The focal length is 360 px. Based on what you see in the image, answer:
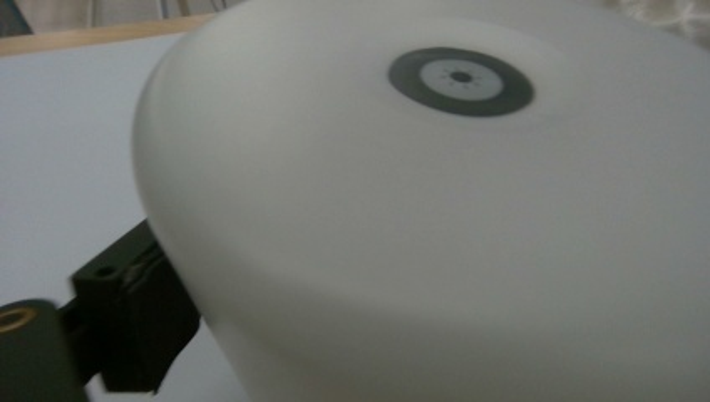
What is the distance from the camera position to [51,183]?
19.6 centimetres

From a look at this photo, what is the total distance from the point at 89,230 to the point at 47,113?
0.122 metres

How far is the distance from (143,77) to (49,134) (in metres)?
0.078

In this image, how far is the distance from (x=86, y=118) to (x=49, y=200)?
2.95 inches

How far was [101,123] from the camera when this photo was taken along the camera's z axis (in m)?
0.233

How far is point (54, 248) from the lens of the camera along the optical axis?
0.551 ft

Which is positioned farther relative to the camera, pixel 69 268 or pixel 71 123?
pixel 71 123

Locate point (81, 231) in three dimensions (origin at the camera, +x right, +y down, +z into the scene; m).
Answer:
(-0.133, 0.015, 0.175)

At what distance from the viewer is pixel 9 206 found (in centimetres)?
18.4

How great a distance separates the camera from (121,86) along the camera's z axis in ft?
0.869

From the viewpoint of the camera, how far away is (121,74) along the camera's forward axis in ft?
0.905

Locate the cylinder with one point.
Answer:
(419, 218)

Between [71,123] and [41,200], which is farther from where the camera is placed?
[71,123]

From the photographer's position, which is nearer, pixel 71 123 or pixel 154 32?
pixel 71 123

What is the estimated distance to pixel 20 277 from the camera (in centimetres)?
15.7

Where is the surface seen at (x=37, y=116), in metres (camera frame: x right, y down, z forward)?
(-0.208, -0.056, 0.237)

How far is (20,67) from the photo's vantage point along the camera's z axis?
0.278m

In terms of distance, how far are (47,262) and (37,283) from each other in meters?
0.011
